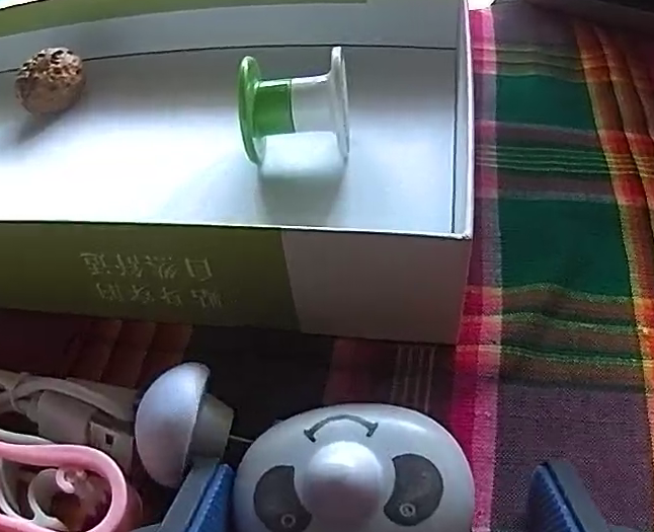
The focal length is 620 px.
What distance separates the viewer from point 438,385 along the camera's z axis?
137 millimetres

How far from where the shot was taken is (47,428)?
0.126 metres

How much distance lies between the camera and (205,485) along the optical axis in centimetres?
10.4

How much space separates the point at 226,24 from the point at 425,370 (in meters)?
0.173

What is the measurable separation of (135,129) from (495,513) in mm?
177

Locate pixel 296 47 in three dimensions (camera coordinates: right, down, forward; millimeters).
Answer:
(-14, -89, 244)

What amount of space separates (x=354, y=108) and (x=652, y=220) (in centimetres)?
10.5

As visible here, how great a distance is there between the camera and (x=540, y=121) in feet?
0.670

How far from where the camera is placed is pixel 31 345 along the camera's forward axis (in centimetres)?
15.7

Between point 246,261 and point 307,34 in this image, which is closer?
point 246,261

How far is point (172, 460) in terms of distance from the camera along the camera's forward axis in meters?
0.112

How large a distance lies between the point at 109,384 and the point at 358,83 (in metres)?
0.141

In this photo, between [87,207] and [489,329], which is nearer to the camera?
[489,329]

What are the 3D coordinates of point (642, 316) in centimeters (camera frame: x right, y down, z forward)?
(8.0, 1.2, 14.5)

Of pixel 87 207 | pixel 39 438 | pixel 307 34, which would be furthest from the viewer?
pixel 307 34

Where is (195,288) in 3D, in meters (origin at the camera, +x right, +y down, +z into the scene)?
(-0.030, 0.005, 0.139)

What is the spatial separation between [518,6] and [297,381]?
0.219 m

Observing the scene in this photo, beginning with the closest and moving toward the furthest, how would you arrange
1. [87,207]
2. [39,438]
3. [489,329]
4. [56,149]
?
[39,438] → [489,329] → [87,207] → [56,149]

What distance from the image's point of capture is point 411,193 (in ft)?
0.586

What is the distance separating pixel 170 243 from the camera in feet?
0.423

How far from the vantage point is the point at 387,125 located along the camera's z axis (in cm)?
20.3

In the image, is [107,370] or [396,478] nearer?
[396,478]
